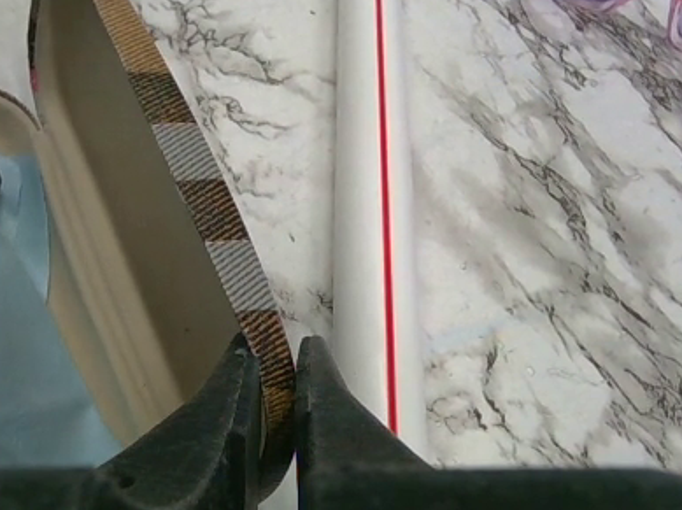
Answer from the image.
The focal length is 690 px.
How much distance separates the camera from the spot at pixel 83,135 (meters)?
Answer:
0.198
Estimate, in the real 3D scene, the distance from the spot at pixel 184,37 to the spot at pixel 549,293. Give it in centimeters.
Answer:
16.8
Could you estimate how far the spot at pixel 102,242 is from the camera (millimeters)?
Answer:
191
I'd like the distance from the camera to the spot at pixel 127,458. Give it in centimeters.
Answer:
8.3
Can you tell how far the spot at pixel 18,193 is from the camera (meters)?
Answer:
0.205
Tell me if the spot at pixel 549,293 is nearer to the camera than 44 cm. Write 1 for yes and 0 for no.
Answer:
1
